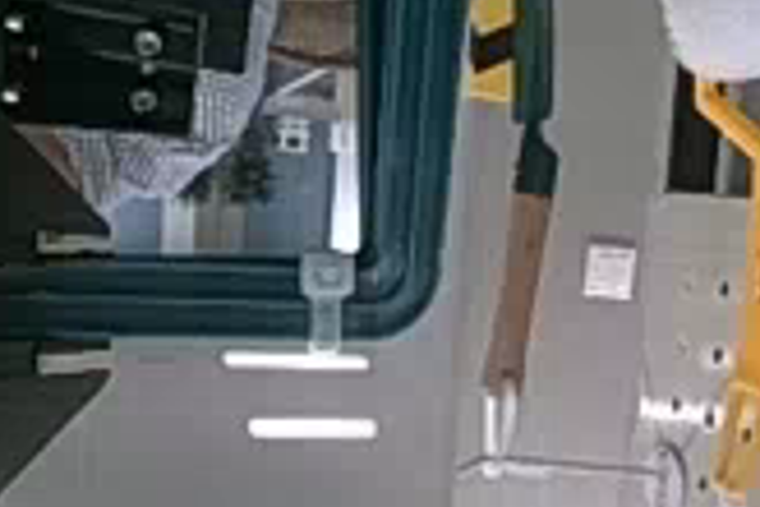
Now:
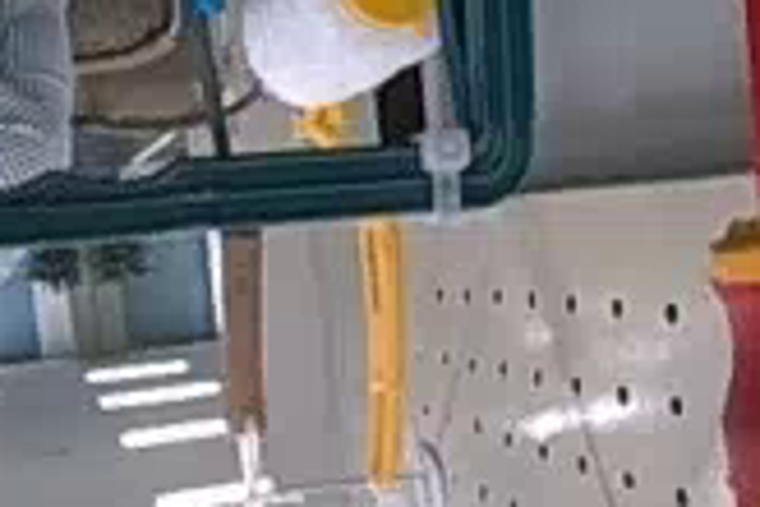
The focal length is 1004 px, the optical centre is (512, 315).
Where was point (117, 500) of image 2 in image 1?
[215, 416]
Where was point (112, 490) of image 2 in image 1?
[211, 406]
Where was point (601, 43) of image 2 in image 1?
out of view
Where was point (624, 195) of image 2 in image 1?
out of view
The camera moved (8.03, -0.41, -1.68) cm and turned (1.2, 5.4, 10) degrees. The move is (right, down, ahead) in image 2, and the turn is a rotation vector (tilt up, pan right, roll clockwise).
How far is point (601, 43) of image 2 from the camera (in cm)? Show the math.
In image 1: out of view, so can't triangulate
Depth by eye ≈ 37.6 cm
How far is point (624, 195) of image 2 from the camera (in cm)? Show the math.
In image 1: out of view, so can't triangulate
Depth by eye ≈ 32.1 cm
